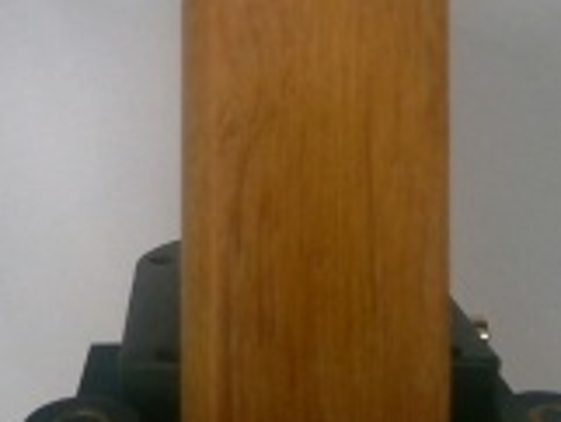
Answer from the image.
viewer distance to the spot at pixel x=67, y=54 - 7.8 in.
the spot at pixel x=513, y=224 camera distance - 6.8 in.
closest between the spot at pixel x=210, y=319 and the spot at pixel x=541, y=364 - The spot at pixel x=210, y=319.
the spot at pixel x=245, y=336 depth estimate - 2.8 in.
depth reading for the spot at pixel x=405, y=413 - 2.9 in.
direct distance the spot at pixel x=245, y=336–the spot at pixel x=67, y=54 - 5.8 in.
